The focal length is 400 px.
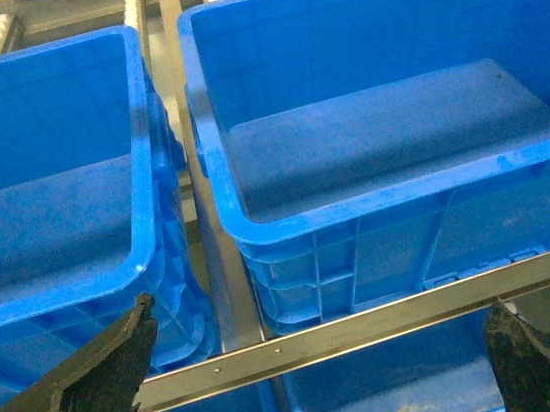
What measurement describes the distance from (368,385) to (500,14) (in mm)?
670

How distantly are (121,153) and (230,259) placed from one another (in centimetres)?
24.1

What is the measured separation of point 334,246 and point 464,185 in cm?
8.7

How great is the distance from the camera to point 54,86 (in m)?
0.443

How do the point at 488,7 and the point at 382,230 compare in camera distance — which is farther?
the point at 488,7

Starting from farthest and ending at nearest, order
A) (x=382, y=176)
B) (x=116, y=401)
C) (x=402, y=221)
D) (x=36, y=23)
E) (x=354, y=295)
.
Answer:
(x=36, y=23) > (x=382, y=176) > (x=354, y=295) > (x=402, y=221) > (x=116, y=401)

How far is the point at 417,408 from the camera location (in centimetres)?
74.0

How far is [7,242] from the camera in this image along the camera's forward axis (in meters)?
0.478

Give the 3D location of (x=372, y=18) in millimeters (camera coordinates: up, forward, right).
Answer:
(222, 486, 116)

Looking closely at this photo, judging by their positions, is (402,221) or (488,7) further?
(488,7)

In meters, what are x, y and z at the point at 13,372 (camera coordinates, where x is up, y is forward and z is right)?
(-0.115, 0.272, -0.179)

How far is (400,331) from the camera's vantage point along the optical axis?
411 millimetres

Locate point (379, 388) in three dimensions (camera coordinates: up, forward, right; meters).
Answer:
(-0.365, 0.775, 0.208)

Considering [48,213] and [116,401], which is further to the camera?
[48,213]

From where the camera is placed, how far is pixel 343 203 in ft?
0.773

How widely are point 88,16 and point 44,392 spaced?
1.084m

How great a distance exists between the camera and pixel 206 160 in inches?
10.97

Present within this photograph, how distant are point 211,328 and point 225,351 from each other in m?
0.025

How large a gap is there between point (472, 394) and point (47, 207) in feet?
2.595

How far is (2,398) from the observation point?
297 millimetres

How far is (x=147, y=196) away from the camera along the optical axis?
0.867 feet

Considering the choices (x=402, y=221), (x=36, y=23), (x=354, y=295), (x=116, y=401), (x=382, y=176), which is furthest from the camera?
(x=36, y=23)

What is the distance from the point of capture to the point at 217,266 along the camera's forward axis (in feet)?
1.284
